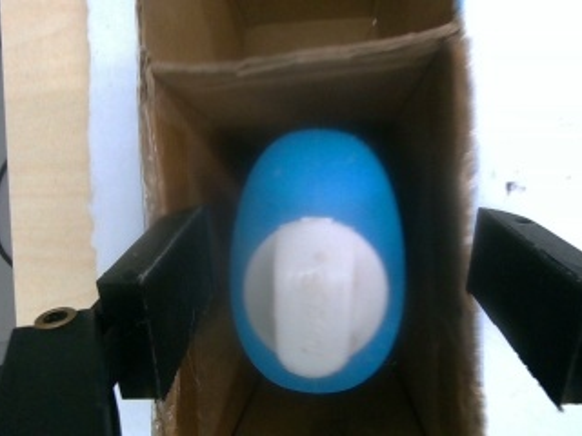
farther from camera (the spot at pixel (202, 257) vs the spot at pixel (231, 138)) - the spot at pixel (231, 138)
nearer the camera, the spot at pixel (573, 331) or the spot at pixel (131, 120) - the spot at pixel (573, 331)
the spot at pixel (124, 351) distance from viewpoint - 0.073m
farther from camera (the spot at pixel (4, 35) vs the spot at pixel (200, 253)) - the spot at pixel (4, 35)
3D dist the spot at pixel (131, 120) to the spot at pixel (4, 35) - 0.125m
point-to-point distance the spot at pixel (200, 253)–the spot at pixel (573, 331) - 0.078m
